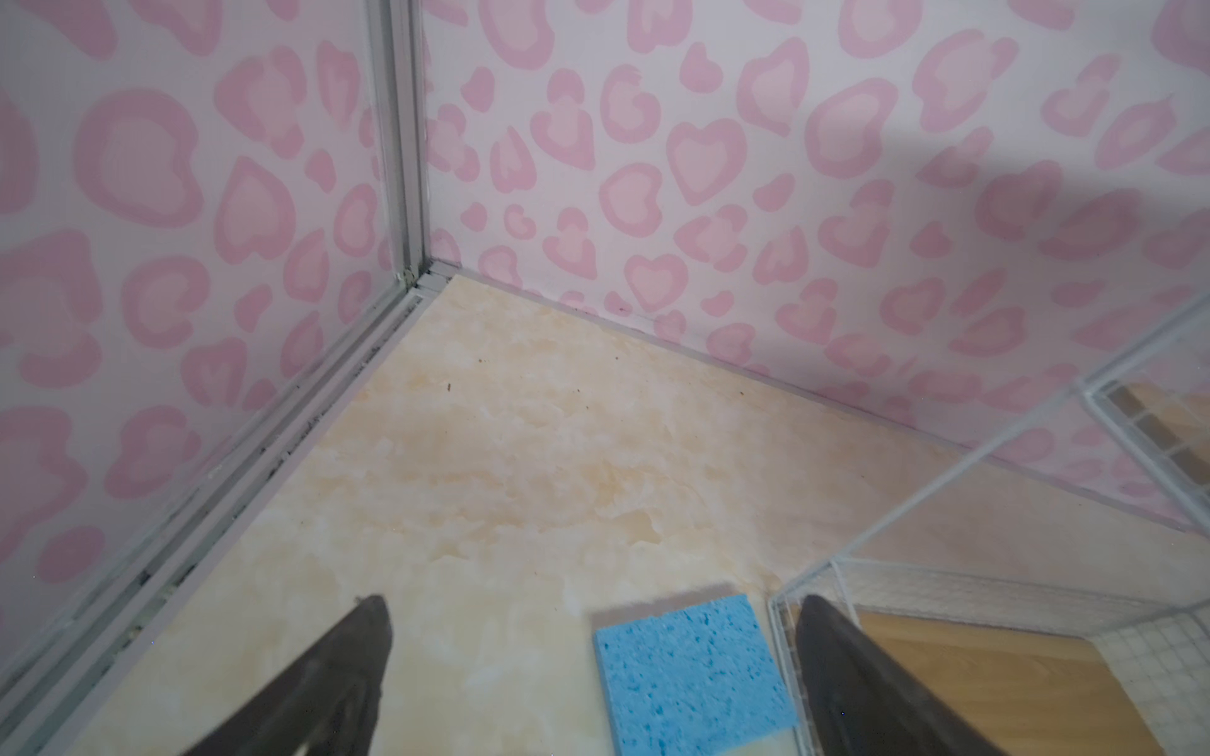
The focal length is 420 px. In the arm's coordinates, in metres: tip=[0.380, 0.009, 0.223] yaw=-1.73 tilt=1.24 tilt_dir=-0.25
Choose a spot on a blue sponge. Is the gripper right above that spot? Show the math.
Blue sponge: at (687, 675)
Spot straight below the gripper: (492, 737)
Offset right in the picture ≈ 0.118 m
Offset up in the picture ≈ 0.029 m
Picture right, in the arm's axes = (cos(yaw), sin(yaw)) = (cos(-1.73), sin(-1.73)) = (-0.159, -0.987)
Picture up, in the arm's axes = (-sin(yaw), cos(yaw)) = (0.987, -0.159)
Move = offset right × picture right + offset up × picture up = 0.118 × (-0.159, -0.987) + 0.029 × (0.987, -0.159) = (0.010, -0.121) m
New position = tip + move = (0.380, 0.009) + (0.010, -0.121) = (0.390, -0.112) m
Length of the move = √(0.010² + (-0.121)²) = 0.121 m
Lined up (within 0.02 m)? 0.121 ≥ 0.02, so no
